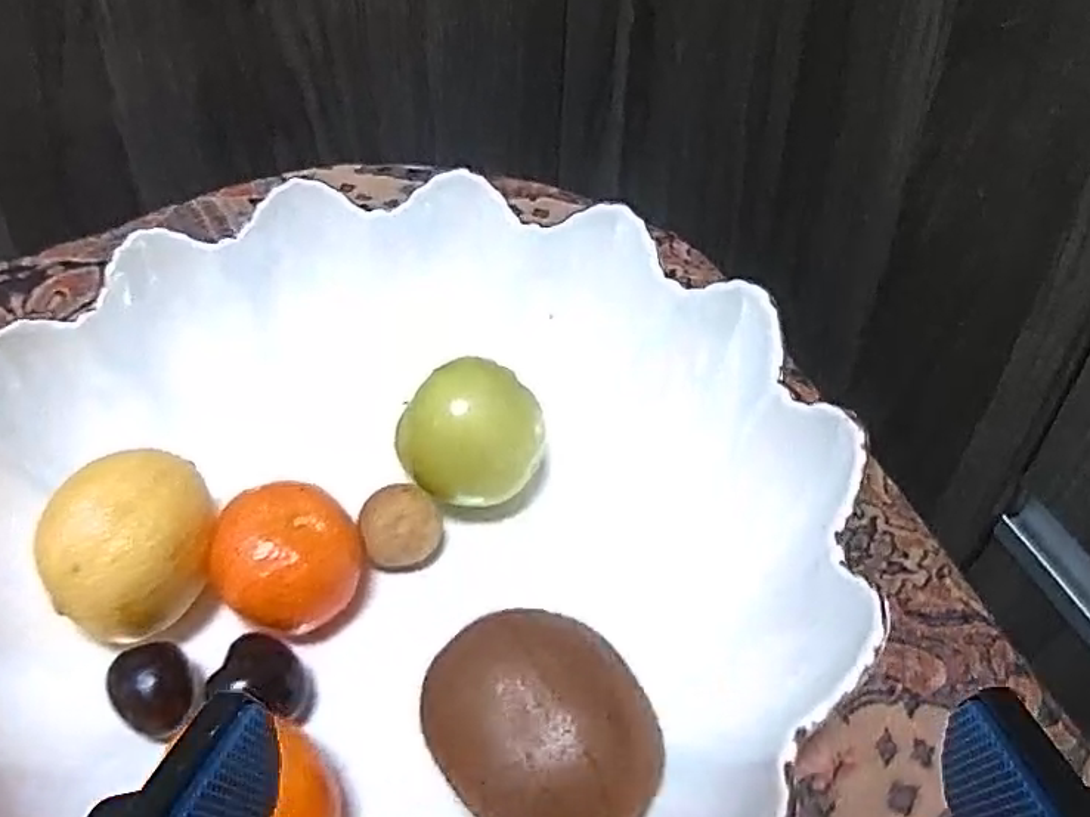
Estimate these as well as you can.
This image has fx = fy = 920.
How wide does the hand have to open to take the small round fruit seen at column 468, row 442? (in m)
It measures about 0.044 m.
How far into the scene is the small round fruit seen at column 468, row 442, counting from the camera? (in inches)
Its depth is about 10.7 in.
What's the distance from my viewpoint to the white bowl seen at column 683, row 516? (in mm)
I'd estimate 286 mm.
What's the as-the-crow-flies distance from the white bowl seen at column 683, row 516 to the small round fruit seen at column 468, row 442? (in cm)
Approximately 7.1 cm.
